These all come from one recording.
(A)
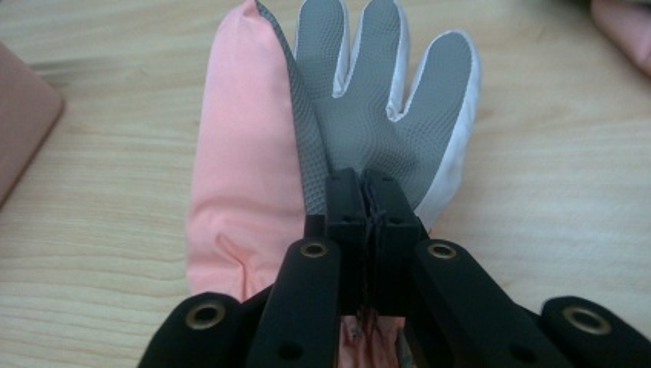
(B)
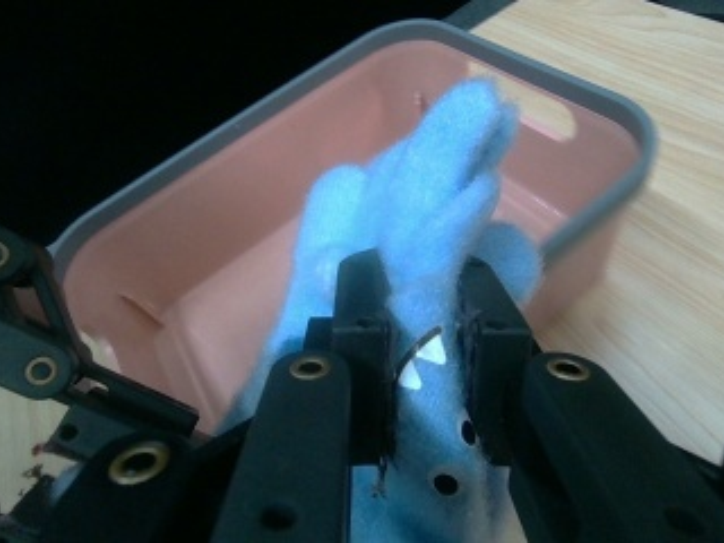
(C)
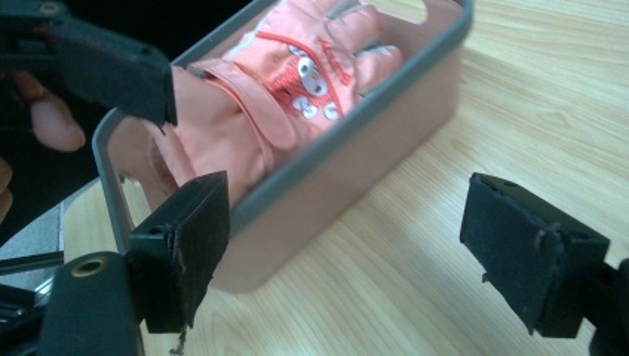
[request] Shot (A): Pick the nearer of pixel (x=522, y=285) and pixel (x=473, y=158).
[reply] Pixel (x=522, y=285).
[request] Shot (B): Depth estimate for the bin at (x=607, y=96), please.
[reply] 21.9 centimetres.
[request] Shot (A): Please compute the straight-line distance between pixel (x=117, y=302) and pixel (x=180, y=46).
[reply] 21.5 centimetres.
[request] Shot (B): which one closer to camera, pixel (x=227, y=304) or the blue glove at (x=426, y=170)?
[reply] The blue glove at (x=426, y=170).
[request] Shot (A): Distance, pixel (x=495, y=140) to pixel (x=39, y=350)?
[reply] 26.3 centimetres.
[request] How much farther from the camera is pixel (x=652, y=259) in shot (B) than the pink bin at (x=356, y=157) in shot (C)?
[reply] 5.6 centimetres.
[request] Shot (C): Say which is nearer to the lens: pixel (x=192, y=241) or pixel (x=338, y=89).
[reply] Pixel (x=192, y=241).
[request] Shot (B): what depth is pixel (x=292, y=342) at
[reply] 9.9 centimetres.
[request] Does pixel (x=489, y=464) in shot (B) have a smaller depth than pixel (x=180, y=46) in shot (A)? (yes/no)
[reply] Yes.
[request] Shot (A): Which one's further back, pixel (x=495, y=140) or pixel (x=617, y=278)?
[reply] Pixel (x=495, y=140).
